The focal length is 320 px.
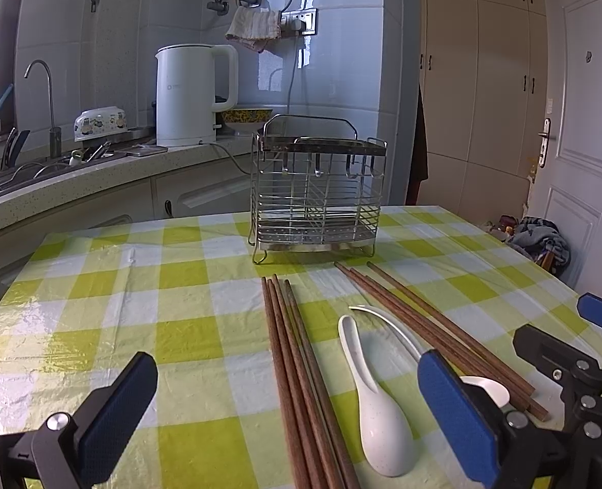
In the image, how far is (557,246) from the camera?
106.2 cm

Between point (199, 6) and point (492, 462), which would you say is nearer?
point (492, 462)

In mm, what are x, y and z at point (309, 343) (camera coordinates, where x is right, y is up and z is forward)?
(7, -82, 252)

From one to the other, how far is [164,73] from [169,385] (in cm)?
67.9

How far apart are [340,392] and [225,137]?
0.764 meters

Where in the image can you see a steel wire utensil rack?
(320, 196)

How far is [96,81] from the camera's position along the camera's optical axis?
740 millimetres

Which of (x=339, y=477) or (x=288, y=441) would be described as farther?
(x=288, y=441)

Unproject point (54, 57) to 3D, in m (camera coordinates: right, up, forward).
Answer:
(-0.766, 0.619, 0.635)

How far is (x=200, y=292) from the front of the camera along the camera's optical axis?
317mm

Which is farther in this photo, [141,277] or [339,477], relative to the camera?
[141,277]

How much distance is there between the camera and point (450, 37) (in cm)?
187.6

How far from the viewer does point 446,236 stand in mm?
516

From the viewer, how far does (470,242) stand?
0.505 m

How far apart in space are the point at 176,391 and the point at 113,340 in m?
0.088

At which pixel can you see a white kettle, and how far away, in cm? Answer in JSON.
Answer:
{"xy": [192, 94], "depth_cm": 63.5}

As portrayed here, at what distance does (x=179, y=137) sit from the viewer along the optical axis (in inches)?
26.12

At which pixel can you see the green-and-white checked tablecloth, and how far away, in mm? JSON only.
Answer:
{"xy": [187, 319], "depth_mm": 274}

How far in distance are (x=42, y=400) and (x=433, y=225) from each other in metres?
0.620

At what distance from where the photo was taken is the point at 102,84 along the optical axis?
0.760 m
